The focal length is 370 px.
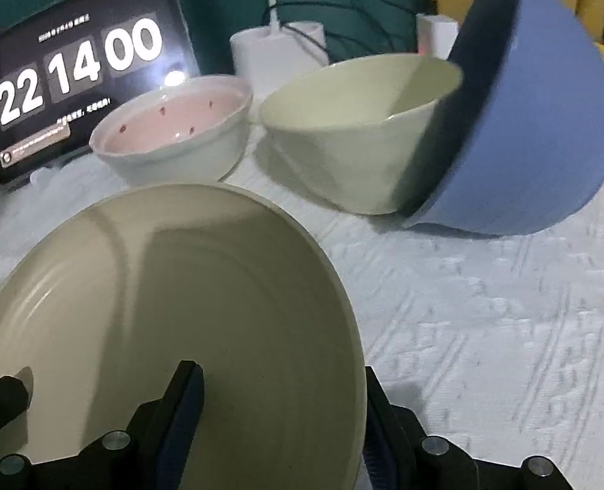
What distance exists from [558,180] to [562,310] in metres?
0.076

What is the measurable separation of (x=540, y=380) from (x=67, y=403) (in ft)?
0.711

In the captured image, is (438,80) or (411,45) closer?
(438,80)

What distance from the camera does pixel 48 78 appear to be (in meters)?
0.286

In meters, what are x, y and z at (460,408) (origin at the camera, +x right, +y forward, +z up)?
(0.067, 0.133, -0.066)

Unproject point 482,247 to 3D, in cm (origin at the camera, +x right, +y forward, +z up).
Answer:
(10.3, 19.2, 0.0)

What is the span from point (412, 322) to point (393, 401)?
4.0 cm

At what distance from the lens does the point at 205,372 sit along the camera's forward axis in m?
0.131

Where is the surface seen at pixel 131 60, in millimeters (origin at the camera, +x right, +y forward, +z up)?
(-164, 308, 187)

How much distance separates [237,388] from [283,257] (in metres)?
0.049

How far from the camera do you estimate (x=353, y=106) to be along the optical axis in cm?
24.2

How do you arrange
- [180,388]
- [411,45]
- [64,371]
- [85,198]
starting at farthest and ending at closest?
[411,45]
[85,198]
[64,371]
[180,388]

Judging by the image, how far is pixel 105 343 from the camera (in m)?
0.149

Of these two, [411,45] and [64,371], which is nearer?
[64,371]

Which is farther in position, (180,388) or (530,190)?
(530,190)

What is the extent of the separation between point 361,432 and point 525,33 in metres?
0.131

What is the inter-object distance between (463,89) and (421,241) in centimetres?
8.7

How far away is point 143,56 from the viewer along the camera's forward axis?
0.310 metres

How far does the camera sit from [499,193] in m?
0.128

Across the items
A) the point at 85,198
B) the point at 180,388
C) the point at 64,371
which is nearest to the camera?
the point at 180,388

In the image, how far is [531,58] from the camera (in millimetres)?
94

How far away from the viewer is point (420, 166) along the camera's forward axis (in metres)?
0.169

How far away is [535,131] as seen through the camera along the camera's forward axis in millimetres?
106
